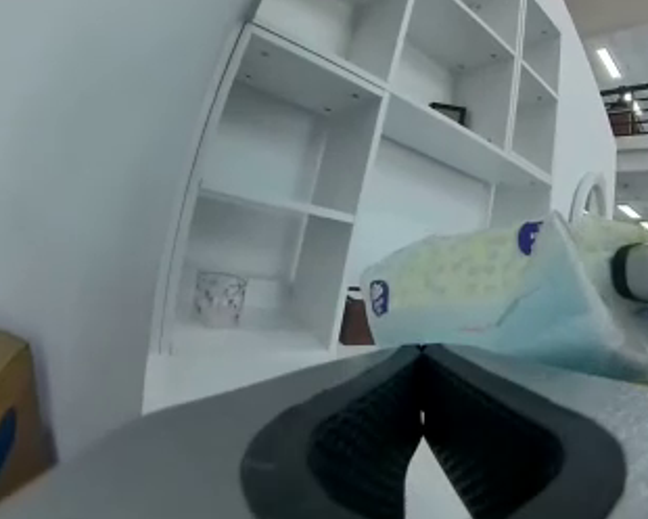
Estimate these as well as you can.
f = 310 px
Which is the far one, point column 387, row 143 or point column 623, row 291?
Point column 387, row 143
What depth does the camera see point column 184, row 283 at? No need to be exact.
About 587 mm
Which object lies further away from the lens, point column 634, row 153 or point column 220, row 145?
Point column 634, row 153
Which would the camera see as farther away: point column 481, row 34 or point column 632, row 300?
Point column 481, row 34
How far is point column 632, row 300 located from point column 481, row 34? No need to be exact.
About 855 mm
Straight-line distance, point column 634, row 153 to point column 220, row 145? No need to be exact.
About 4203 mm
